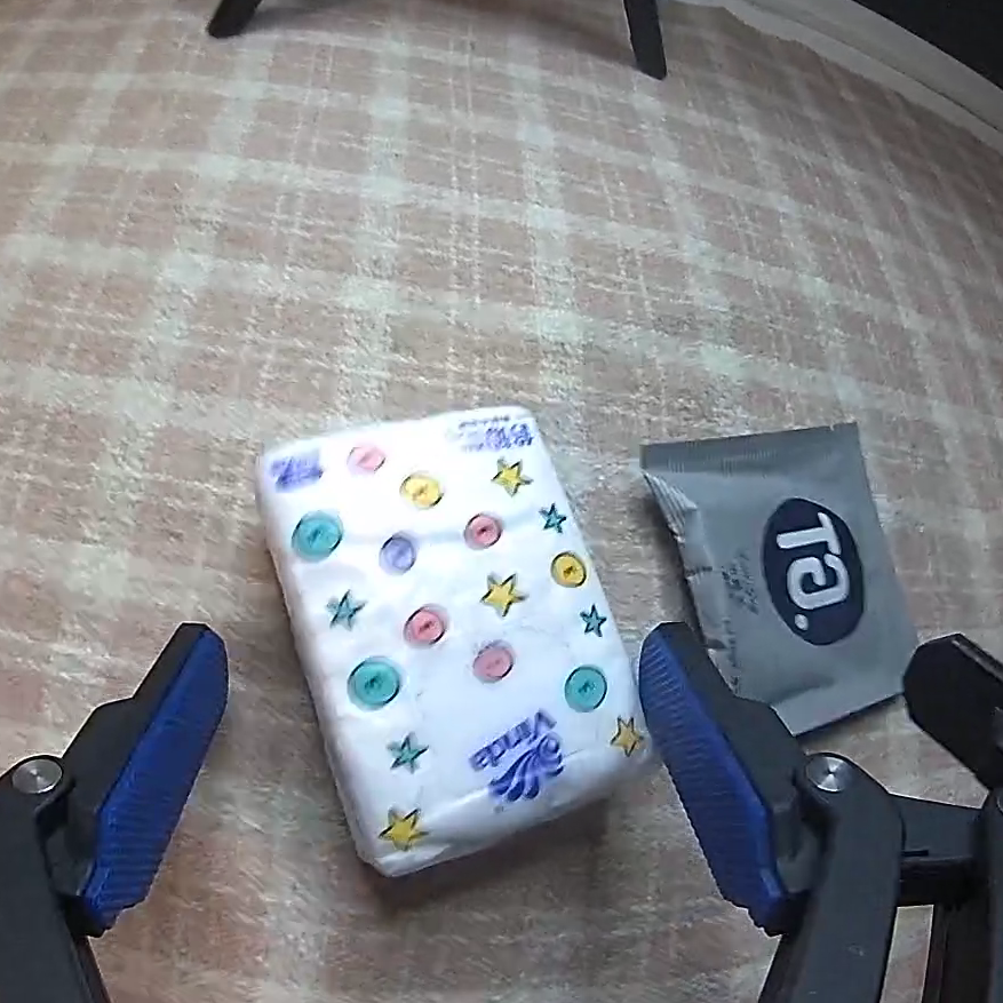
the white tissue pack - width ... 0.051 m
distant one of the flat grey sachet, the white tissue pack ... the flat grey sachet
